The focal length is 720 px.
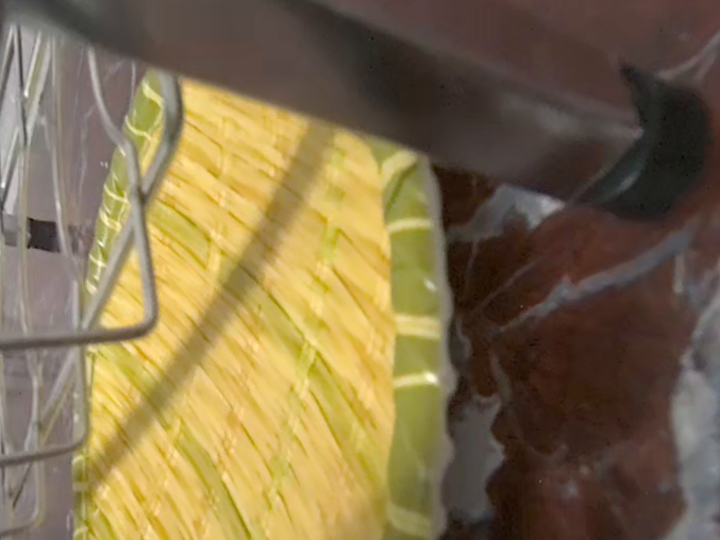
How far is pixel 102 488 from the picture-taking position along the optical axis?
21.4 centimetres

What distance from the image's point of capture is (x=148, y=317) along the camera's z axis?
0.202 m

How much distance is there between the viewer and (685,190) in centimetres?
9.0

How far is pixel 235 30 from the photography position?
0.200 feet

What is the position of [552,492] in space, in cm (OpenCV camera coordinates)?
(2.7, 3.0, 9.9)

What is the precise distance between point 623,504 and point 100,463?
0.175 m

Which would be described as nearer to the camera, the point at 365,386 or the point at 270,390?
the point at 365,386

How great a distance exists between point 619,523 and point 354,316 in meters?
0.051

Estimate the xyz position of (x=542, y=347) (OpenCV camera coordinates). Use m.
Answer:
(0.026, 0.011, 0.104)

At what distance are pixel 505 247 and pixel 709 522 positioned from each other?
0.158ft

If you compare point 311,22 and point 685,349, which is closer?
point 311,22

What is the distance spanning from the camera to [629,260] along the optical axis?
9.5 centimetres

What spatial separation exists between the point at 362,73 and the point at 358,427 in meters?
0.061

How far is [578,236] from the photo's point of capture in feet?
0.337

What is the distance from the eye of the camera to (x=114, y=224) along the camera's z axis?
0.728ft

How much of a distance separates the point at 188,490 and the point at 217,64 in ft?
0.472

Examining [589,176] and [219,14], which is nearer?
[219,14]

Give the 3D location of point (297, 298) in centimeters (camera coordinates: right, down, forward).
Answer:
(-1.3, 0.6, 14.7)

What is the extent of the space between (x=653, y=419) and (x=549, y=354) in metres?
0.018

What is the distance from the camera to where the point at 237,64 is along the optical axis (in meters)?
0.063

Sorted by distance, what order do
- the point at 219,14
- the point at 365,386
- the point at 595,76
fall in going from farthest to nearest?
1. the point at 365,386
2. the point at 595,76
3. the point at 219,14

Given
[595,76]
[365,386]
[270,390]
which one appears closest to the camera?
[595,76]

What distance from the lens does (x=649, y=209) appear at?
0.303ft
